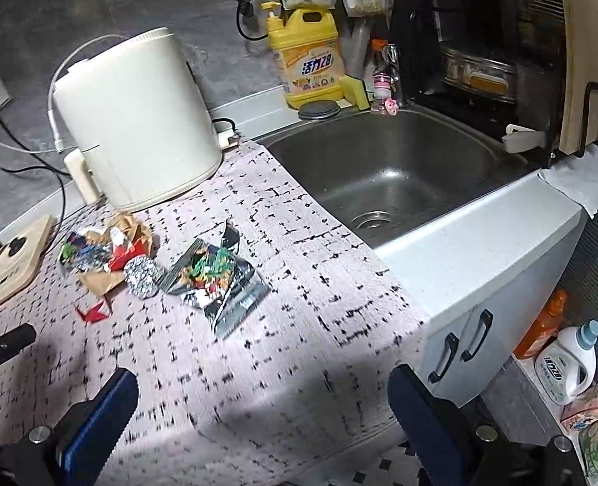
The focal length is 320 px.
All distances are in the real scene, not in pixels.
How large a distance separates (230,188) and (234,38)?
372mm

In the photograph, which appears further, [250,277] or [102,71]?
[102,71]

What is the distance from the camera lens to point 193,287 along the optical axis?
279mm

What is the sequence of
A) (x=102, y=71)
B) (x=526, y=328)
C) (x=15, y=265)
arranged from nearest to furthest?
(x=102, y=71) → (x=15, y=265) → (x=526, y=328)

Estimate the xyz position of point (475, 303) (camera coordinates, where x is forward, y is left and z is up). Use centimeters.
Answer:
(26.4, -16.8, -5.2)

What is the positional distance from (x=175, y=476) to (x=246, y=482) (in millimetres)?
123

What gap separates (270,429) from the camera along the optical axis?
0.792ft

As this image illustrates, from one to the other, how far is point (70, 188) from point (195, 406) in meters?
0.600

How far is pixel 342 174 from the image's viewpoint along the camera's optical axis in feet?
2.049

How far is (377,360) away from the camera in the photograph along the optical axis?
0.237m

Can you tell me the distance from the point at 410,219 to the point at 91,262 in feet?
1.246

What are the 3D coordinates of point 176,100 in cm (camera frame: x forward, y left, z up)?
(38.4, 16.1, 20.1)

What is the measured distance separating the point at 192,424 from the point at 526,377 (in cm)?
85.3

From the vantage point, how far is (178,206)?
0.435m

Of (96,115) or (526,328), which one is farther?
(526,328)

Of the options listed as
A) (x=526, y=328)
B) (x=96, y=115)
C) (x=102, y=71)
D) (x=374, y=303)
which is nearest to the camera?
(x=374, y=303)

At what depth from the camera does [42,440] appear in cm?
4.8

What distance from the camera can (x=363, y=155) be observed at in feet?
2.020

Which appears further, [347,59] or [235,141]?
[347,59]

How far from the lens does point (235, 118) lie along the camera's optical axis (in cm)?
64.0

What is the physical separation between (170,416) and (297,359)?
0.114 metres

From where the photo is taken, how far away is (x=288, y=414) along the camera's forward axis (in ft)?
0.767

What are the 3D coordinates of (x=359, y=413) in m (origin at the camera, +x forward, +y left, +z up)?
(0.301, -0.070, -0.180)
